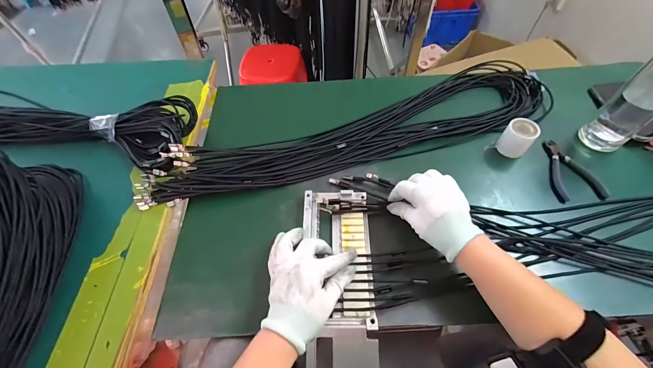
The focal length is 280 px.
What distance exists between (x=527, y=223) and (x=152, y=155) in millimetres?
622

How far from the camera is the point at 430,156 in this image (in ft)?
1.668

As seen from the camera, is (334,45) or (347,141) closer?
(347,141)

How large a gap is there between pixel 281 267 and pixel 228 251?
0.109 m

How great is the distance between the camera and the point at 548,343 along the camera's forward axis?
11.69 inches

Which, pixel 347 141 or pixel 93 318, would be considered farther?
pixel 347 141

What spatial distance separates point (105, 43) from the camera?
2.055 meters

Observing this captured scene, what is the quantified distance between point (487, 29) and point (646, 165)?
60.56 inches

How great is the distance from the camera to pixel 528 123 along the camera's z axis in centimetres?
47.4

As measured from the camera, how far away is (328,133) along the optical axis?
535 mm

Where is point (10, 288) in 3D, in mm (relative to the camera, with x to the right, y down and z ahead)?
(-371, 123, 332)

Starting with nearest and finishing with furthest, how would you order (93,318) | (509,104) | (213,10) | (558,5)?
(93,318), (509,104), (558,5), (213,10)

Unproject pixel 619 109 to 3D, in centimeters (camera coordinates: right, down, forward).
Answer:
(47.6, -12.0, 46.0)

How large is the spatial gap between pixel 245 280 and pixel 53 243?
26.0cm

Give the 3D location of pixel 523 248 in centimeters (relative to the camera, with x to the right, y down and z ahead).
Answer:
(28.8, 9.4, 41.3)

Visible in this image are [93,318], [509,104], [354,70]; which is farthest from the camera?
[354,70]

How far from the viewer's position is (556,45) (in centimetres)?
115.2

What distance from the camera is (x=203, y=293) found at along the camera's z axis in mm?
390

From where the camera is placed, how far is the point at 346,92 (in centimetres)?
65.8

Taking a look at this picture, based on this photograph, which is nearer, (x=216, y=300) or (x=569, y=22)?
(x=216, y=300)

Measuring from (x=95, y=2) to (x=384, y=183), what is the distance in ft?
8.459

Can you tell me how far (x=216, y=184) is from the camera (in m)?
0.474

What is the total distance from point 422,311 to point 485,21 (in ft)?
6.258
